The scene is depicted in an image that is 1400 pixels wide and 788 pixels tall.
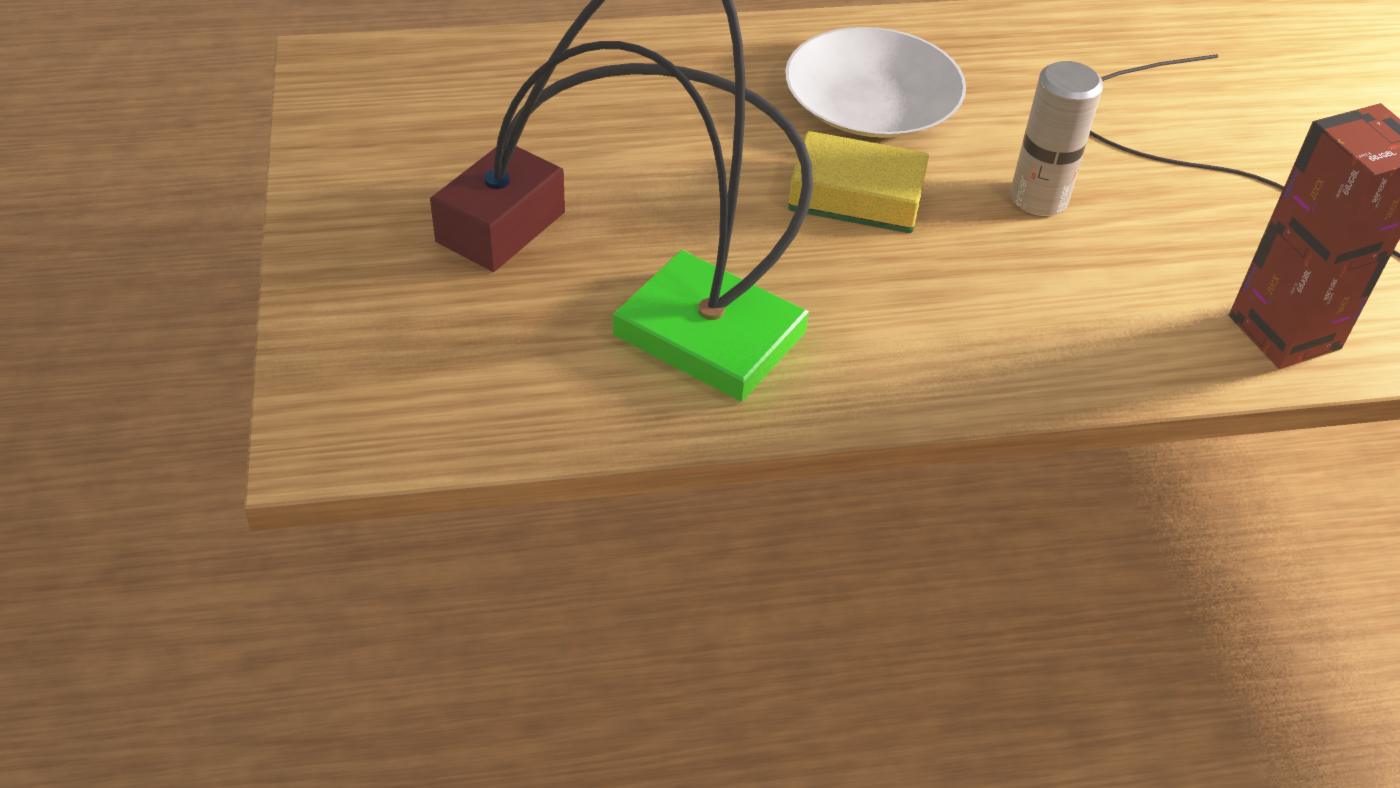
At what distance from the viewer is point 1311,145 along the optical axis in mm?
1077

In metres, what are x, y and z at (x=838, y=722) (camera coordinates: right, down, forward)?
(0.162, 0.385, 1.697)

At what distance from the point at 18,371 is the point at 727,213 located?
1.336 meters

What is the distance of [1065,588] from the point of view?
1841mm

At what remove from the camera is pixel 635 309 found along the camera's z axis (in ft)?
3.792

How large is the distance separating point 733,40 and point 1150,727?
1.051 metres

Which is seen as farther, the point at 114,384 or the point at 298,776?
the point at 114,384

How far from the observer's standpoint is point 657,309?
3.795 feet

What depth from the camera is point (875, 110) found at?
1.386 metres

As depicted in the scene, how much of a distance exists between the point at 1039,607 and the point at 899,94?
734mm

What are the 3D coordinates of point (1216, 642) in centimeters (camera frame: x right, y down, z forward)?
(64.0, 30.8, 179.5)

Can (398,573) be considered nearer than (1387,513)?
Yes

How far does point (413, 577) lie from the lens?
5.941 ft

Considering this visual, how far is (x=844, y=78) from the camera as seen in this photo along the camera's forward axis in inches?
55.89

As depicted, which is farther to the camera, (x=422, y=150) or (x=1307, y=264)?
(x=422, y=150)

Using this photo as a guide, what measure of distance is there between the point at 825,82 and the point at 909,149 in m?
0.158

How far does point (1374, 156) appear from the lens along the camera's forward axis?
1.042 metres

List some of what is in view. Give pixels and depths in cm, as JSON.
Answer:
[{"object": "can", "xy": [1055, 137], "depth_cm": 122.8}, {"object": "sponge", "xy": [862, 182], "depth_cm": 126.0}]
